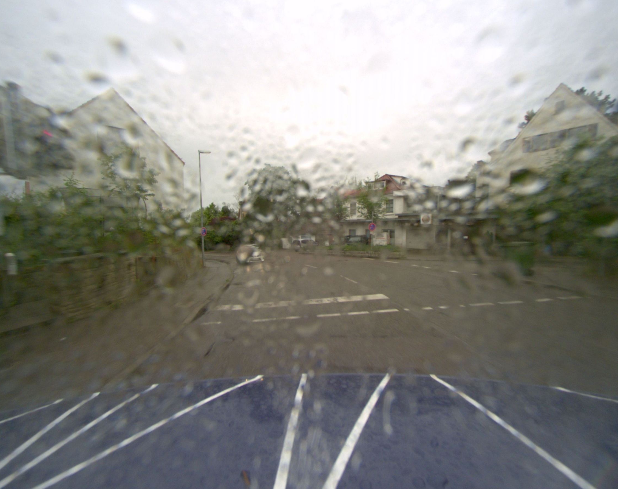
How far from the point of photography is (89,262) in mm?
5500

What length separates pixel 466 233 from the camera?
78.5 ft

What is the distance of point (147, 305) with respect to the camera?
6701 millimetres

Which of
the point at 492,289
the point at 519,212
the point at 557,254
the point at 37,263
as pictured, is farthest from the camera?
the point at 519,212

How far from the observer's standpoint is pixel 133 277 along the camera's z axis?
6684mm

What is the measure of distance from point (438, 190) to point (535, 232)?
877 centimetres

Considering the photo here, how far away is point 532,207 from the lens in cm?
1773

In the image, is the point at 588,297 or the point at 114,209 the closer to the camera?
the point at 588,297

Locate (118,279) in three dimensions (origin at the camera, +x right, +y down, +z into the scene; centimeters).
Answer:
(-465, 85, 600)

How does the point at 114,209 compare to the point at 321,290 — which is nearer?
the point at 321,290

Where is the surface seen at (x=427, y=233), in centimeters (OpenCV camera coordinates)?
(1297, -116, 2747)

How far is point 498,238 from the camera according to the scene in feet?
72.8

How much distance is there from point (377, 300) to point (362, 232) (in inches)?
1043

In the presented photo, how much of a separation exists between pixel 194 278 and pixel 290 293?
6640mm

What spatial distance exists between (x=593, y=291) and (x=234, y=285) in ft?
38.2

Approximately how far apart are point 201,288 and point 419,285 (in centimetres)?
828

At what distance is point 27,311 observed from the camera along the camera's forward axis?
528 centimetres

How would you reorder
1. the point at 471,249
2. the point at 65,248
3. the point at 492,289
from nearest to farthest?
the point at 65,248
the point at 492,289
the point at 471,249

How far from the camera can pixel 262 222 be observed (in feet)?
140

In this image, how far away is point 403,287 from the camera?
29.5ft

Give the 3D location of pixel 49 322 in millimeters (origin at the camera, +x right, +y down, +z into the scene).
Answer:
(-4835, 1452, 4562)

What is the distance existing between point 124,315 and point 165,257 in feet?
13.4
